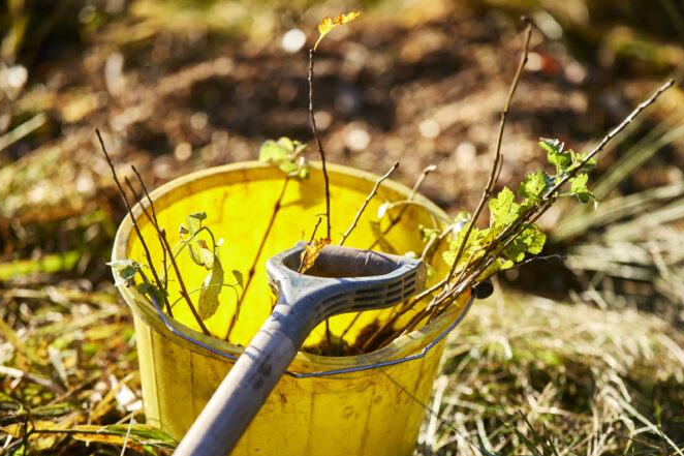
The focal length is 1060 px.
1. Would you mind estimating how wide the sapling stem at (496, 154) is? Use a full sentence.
For the sapling stem at (496, 154), the width is 0.2 in.
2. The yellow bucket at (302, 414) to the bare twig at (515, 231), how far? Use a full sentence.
The estimated distance from the bare twig at (515, 231) to the yellow bucket at (302, 414) is 9.3 in.
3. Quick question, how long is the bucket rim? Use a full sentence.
Judging from the image, the bucket rim is about 11.5 in long.
